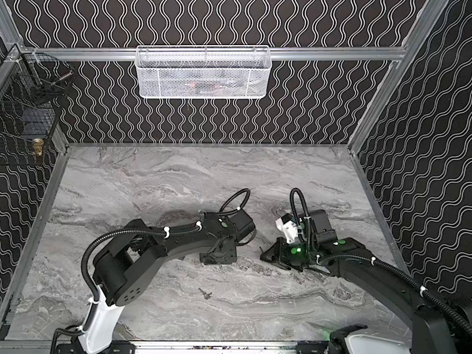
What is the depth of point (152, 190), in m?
1.087
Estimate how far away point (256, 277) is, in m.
0.893
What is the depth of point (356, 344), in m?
0.623
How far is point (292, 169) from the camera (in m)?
1.150
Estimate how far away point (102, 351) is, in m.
0.648
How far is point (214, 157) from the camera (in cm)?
119.8
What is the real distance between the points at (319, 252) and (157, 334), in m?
0.463
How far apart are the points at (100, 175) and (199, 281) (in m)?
0.533
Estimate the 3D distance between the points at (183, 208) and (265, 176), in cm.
33.4
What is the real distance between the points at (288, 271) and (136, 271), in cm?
56.7
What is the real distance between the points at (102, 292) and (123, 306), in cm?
4.7
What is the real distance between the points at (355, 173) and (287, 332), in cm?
64.8
